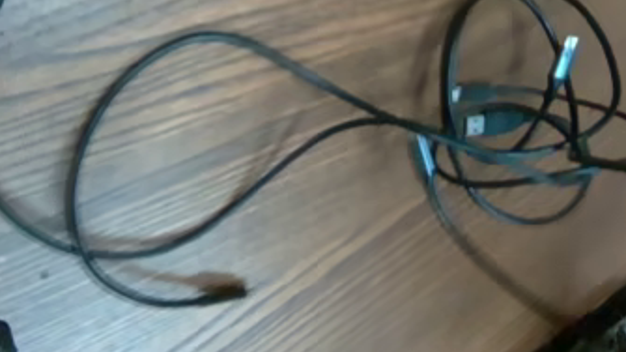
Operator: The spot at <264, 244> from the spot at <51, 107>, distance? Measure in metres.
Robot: 0.142 m
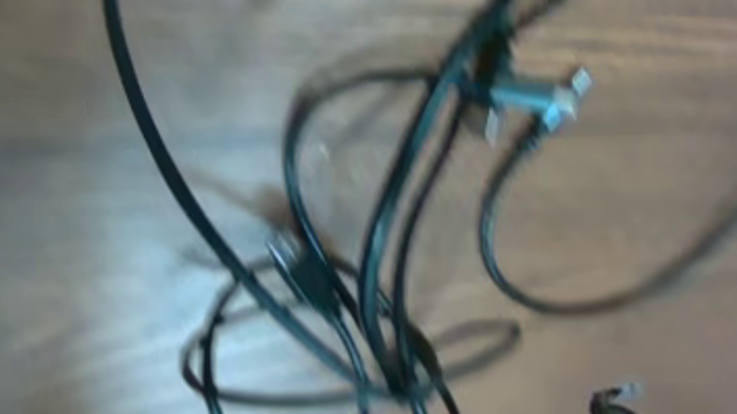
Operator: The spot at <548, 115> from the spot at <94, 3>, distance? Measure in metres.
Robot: 0.198 m
